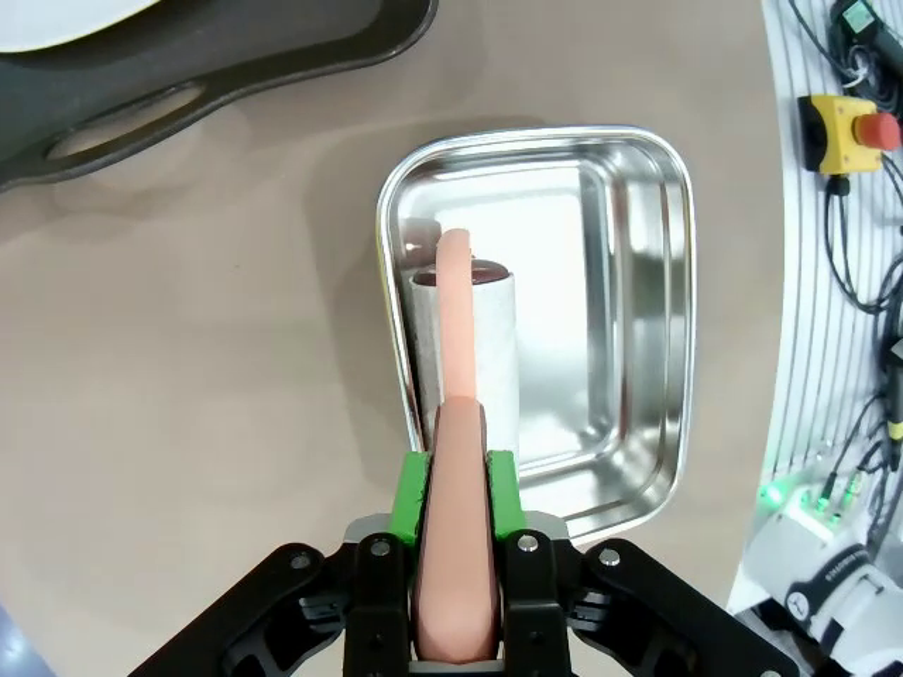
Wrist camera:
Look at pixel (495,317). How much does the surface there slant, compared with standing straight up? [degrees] Around 70°
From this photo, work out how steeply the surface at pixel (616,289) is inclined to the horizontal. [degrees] Around 49°
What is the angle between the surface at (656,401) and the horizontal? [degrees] Around 85°
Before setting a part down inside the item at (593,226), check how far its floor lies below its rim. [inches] Around 2.2 inches
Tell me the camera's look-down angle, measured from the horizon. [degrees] Around 70°
